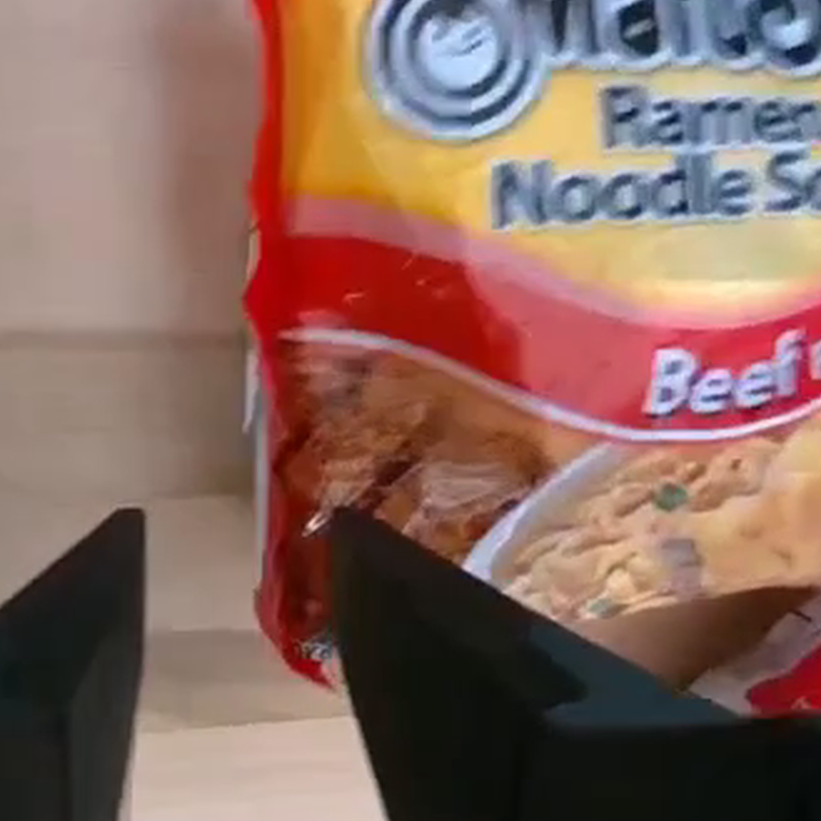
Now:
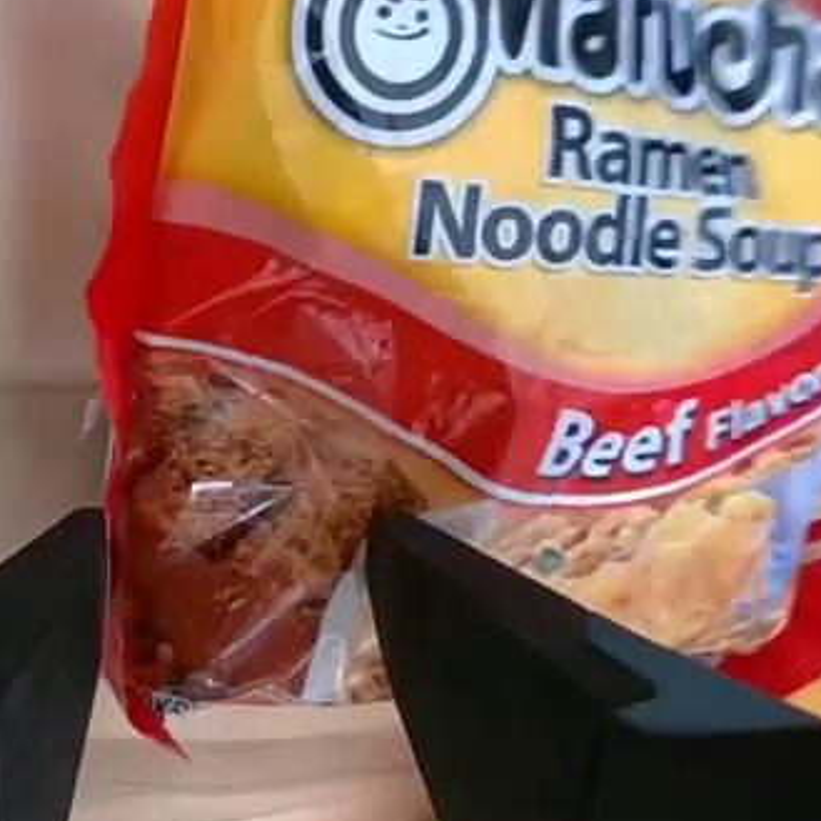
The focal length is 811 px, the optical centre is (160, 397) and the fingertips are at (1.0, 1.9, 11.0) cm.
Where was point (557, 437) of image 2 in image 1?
[658, 377]
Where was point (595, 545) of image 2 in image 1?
[716, 479]
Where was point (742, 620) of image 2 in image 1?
out of view
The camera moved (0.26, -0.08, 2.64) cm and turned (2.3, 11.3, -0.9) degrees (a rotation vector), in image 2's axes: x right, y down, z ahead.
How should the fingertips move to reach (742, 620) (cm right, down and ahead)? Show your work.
In image 1: out of view, so can't triangulate
Depth by eye: about 12.7 cm
Right of the camera: about 9.3 cm
Down from the camera: about 3.5 cm
Offset = (right, down, depth) - fingertips = (9.3, 3.5, 12.7) - (1.0, 1.9, 11.0) = (8.3, 1.6, 1.7) cm
Between the fingers? no
